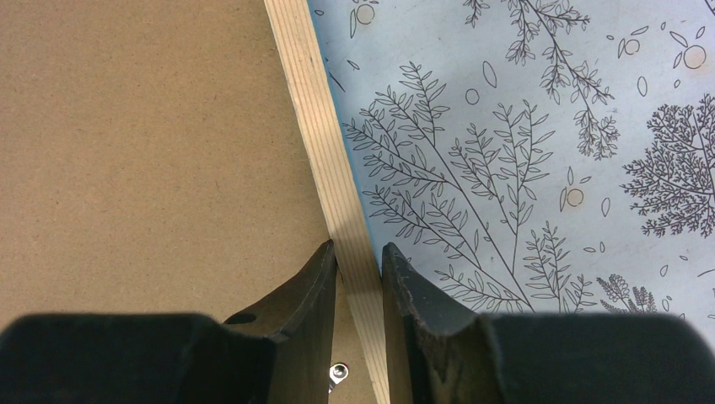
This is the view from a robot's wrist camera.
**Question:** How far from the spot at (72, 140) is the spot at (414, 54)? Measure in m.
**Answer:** 0.143 metres

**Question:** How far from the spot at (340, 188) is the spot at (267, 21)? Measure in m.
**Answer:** 0.070 metres

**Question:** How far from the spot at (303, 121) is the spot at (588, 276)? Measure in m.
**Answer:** 0.141 metres

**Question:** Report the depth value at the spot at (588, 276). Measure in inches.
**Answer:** 6.3 inches

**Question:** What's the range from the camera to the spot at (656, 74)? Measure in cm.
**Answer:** 14.8 centimetres

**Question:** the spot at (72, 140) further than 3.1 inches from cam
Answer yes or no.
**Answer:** Yes

